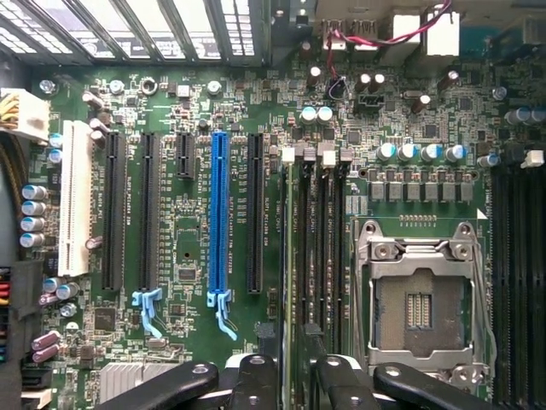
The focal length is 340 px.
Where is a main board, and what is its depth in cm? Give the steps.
Location: (235, 194)
Edges: (44, 235), (489, 232)
Apparent span = √((489 - 44)² + (235 - 232)²) = 445 px
Actual span ≈ 26.4 cm
Distance from the camera = focal length · actual span / apparent span = 340 · 26.4 / 445 = 20.2 cm
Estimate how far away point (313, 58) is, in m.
0.200
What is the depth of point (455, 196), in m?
0.196
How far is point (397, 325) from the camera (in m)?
0.193
